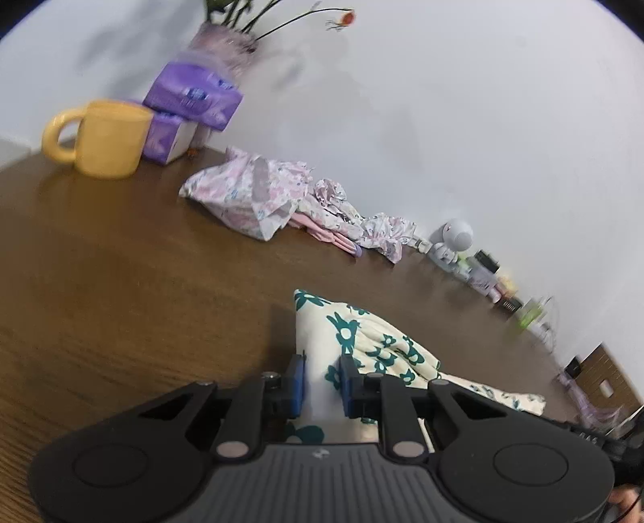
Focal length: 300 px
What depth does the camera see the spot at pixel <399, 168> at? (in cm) 64.6 centimeters.
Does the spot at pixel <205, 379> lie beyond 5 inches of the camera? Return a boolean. True
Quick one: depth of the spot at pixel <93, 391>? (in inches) 4.6 inches.
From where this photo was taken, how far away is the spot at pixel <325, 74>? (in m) 0.506 meters.
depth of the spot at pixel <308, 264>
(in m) 0.349 meters.
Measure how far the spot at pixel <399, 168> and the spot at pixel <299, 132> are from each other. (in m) 0.247 meters.
